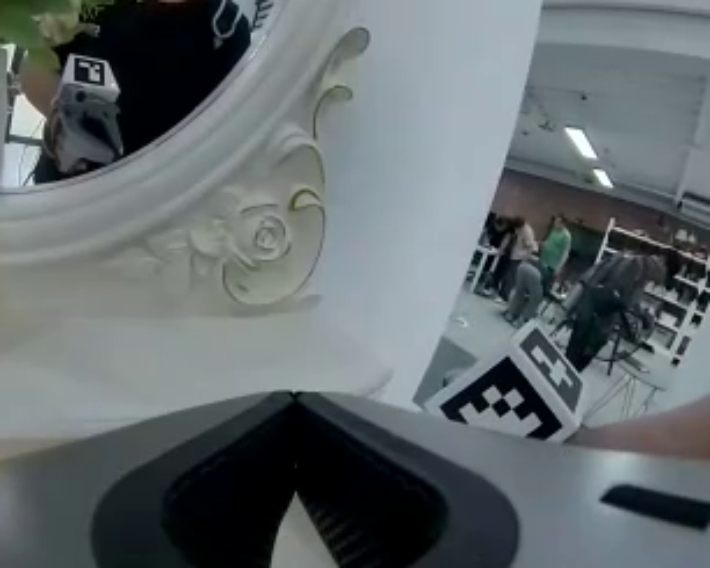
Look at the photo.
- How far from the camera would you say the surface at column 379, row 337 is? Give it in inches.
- Roughly 24.6 in from the viewpoint.
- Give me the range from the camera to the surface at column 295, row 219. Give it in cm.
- Roughly 35.3 cm.
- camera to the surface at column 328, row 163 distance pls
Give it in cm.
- About 37.2 cm from the camera.
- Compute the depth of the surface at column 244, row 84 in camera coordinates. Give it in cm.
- Maybe 25.0 cm.
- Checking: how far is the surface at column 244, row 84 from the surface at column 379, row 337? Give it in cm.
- About 47.4 cm, straight-line.
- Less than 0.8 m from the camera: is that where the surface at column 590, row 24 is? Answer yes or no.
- no
